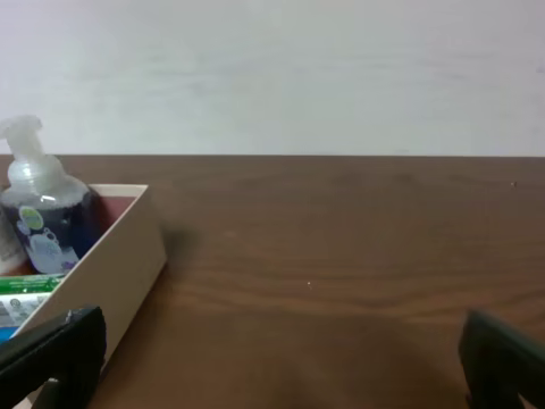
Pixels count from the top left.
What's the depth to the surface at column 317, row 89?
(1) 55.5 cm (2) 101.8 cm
1
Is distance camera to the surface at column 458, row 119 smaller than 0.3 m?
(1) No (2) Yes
1
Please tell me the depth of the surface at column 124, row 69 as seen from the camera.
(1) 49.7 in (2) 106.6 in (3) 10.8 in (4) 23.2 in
4
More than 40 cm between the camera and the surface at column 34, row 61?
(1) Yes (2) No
1
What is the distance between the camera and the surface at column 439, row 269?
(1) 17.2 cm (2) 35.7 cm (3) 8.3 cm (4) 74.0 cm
2
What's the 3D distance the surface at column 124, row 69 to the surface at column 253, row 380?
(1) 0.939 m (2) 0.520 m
2
